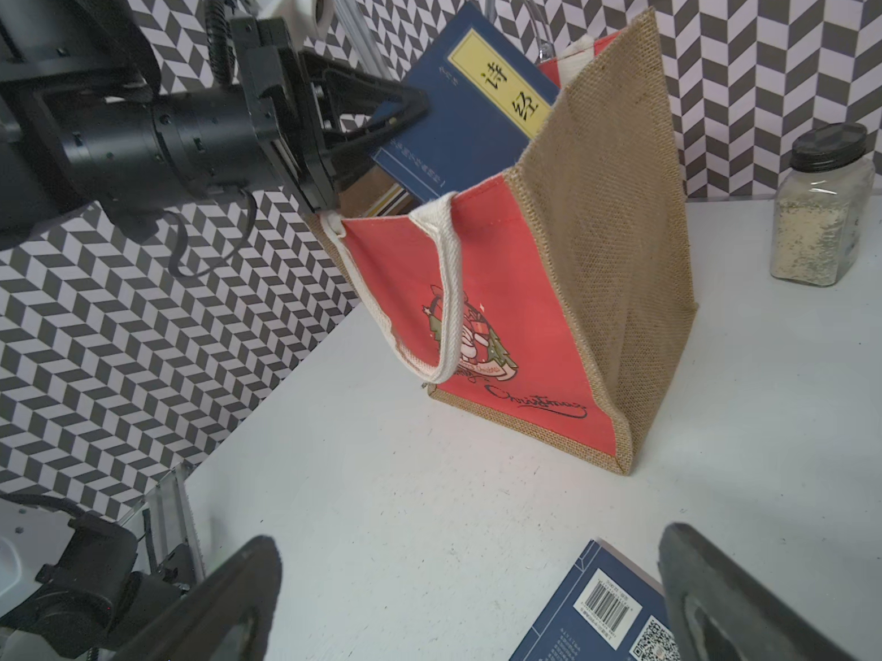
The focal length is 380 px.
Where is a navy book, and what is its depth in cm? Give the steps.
Pixel: (491, 92)
Opposite edges: (405, 187), (517, 49)
Apparent size = √((517 − 405)² + (187 − 49)²) = 178 px
Actual size ≈ 13.2 cm
Distance = focal length × actual size / apparent size = 380 × 13.2 / 178 = 28.2 cm
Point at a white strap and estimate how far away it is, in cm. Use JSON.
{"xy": [430, 217], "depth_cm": 20.4}
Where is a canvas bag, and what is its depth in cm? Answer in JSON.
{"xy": [525, 287], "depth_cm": 21.8}
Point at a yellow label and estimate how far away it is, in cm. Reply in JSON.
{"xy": [476, 59], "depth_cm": 27.2}
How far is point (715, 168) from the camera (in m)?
0.473
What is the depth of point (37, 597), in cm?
30.9
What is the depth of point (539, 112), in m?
0.281
